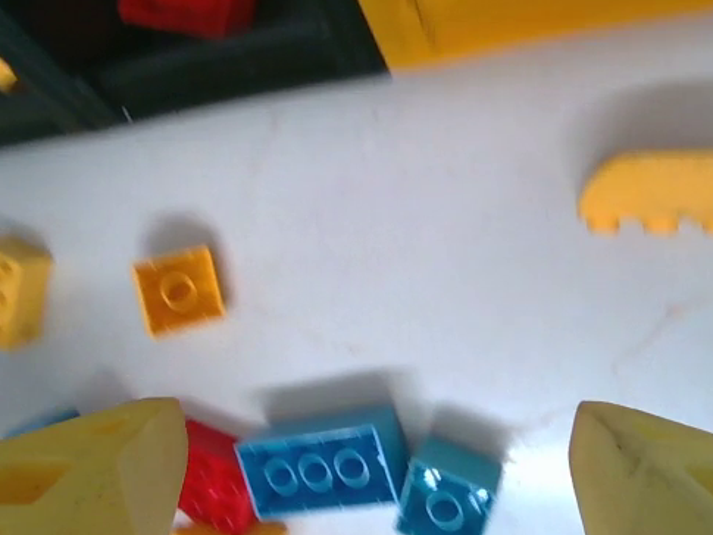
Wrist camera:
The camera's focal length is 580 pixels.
hey, in this photo is the small blue brick at x=341, y=460 on the left or right side of the yellow lego at x=9, y=269?
right
For reaching the small blue brick at x=341, y=460, does the yellow lego at x=9, y=269 go up or down in the picture?
down
Quick check: is the small blue brick at x=341, y=460 more than 8 cm wide? True or false?
false
